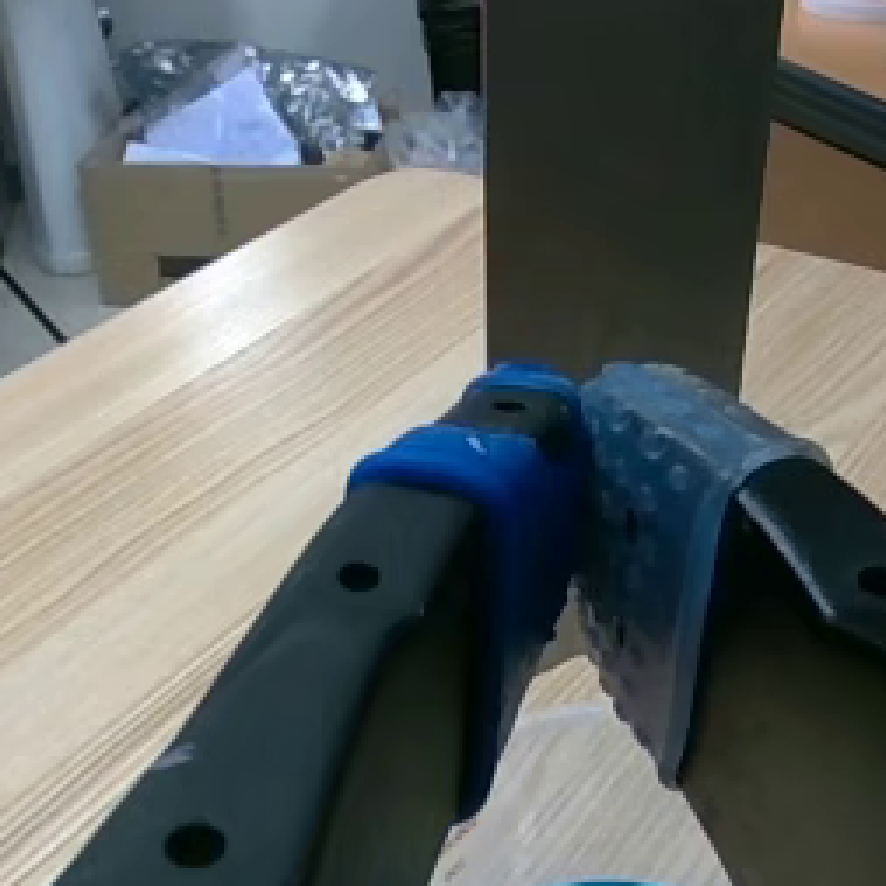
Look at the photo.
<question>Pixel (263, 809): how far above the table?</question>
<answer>It's 9.7 inches up.</answer>
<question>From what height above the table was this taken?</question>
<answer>It's 11.8 inches up.</answer>
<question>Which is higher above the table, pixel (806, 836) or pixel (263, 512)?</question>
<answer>Pixel (806, 836) is higher.</answer>
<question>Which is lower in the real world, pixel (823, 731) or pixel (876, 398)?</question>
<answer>Pixel (876, 398) is lower.</answer>
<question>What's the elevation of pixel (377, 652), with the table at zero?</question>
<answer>It's 9.6 inches up.</answer>
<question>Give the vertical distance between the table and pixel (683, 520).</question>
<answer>Its height is 9.2 inches.</answer>
